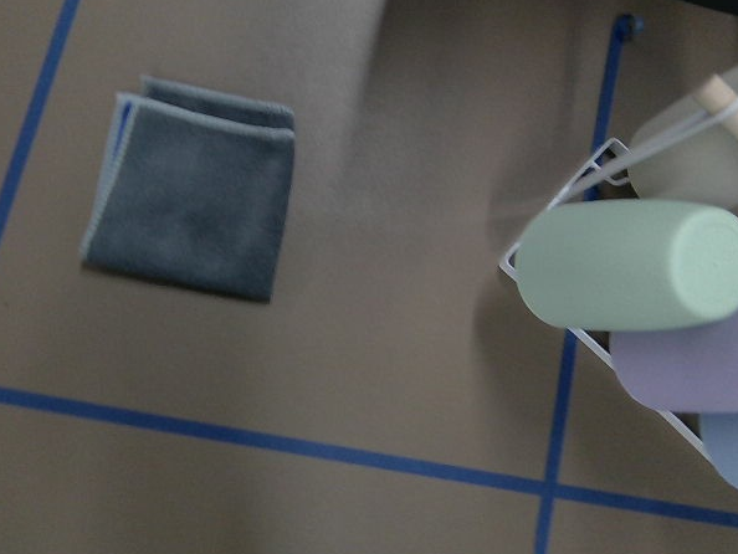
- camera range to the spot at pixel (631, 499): 15.9 in
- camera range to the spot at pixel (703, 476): 16.3 in
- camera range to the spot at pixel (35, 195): 14.9 in
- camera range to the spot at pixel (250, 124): 15.3 in
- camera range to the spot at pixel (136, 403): 14.6 in
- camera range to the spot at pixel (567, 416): 16.0 in
